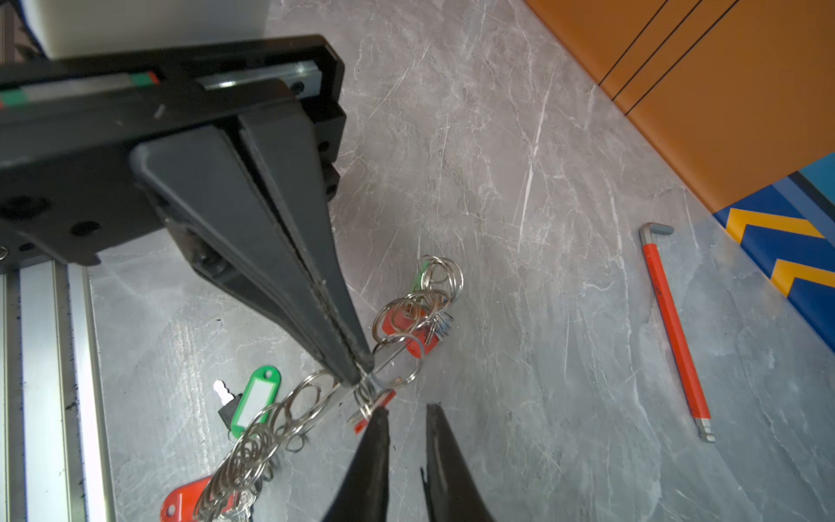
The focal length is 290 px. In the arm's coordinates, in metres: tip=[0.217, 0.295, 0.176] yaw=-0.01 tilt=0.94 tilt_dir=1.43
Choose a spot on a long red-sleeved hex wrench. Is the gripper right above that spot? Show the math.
Long red-sleeved hex wrench: pixel (673, 325)
Spot straight below the gripper: (367, 413)
Error right in the image ≈ 0.326 m
Error up in the image ≈ 0.079 m
Image right, in the arm's axes = (cos(yaw), sin(yaw)) = (cos(-0.01), sin(-0.01)) = (1.000, -0.010)
Image up, in the arm's axes = (-sin(yaw), cos(yaw)) = (0.010, 1.000)
Move = error right * image right + error up * image up = 0.326 * (1.000, -0.010) + 0.079 * (0.010, 1.000) = (0.327, 0.076) m
New position = tip + move = (0.217, 0.295) + (0.327, 0.076) = (0.544, 0.371) m
Distance to move = sqrt(0.327^2 + 0.076^2) = 0.336 m
Lined up (within 0.02 m)? 0.336 >= 0.02, so no
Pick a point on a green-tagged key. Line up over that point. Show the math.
Green-tagged key: pixel (255, 396)
Spot straight below the gripper: (367, 413)
Error right in the image ≈ -0.087 m
Error up in the image ≈ 0.012 m
Image right, in the arm's axes = (cos(yaw), sin(yaw)) = (cos(-0.01), sin(-0.01)) = (1.000, -0.010)
Image up, in the arm's axes = (-sin(yaw), cos(yaw)) = (0.010, 1.000)
Move = error right * image right + error up * image up = -0.087 * (1.000, -0.010) + 0.012 * (0.010, 1.000) = (-0.087, 0.013) m
New position = tip + move = (0.217, 0.295) + (-0.087, 0.013) = (0.130, 0.308) m
Distance to move = sqrt((-0.087)^2 + 0.013^2) = 0.088 m
Lined up before the move (within 0.02 m)? 0.088 >= 0.02, so no
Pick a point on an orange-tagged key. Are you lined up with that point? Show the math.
Orange-tagged key: pixel (185, 499)
Spot straight below the gripper: (367, 413)
Error right in the image ≈ -0.118 m
Error up in the image ≈ -0.047 m
Image right, in the arm's axes = (cos(yaw), sin(yaw)) = (cos(-0.01), sin(-0.01)) = (1.000, -0.010)
Image up, in the arm's axes = (-sin(yaw), cos(yaw)) = (0.010, 1.000)
Move = error right * image right + error up * image up = -0.118 * (1.000, -0.010) + (-0.047) * (0.010, 1.000) = (-0.118, -0.046) m
New position = tip + move = (0.217, 0.295) + (-0.118, -0.046) = (0.099, 0.249) m
Distance to move = sqrt((-0.118)^2 + (-0.046)^2) = 0.127 m
Lined up (within 0.02 m)? 0.127 >= 0.02, so no
